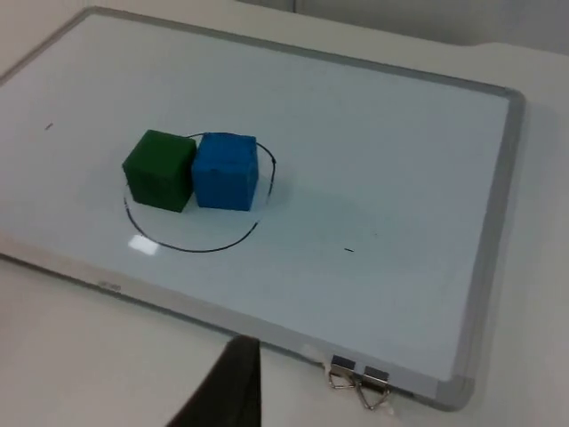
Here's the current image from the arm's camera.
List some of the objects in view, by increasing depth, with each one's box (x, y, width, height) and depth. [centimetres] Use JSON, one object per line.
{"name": "blue cube", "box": [191, 133, 68, 78], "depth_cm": 46.9}
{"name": "green cube", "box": [123, 130, 73, 82], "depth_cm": 47.3}
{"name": "whiteboard", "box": [0, 12, 520, 387], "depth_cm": 47.8}

